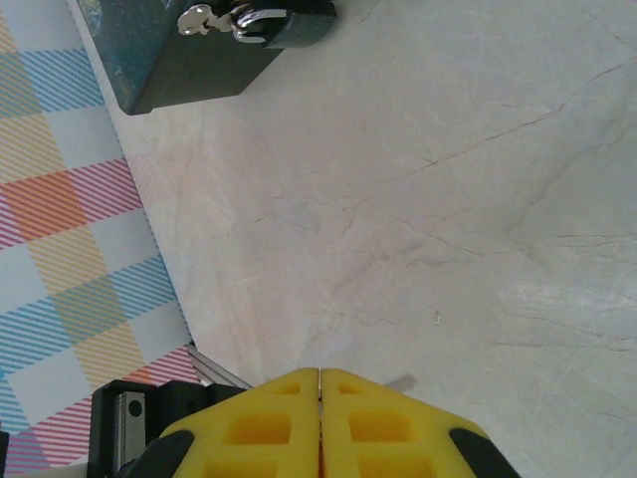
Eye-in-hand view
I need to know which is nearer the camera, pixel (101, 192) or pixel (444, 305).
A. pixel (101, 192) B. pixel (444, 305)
B
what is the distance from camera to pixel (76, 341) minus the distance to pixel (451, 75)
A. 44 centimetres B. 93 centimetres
A
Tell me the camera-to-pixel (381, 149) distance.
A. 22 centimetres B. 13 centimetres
A
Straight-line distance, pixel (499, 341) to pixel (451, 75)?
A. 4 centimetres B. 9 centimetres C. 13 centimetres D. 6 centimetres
C
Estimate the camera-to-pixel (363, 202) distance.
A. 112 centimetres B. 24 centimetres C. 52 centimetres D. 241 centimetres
B
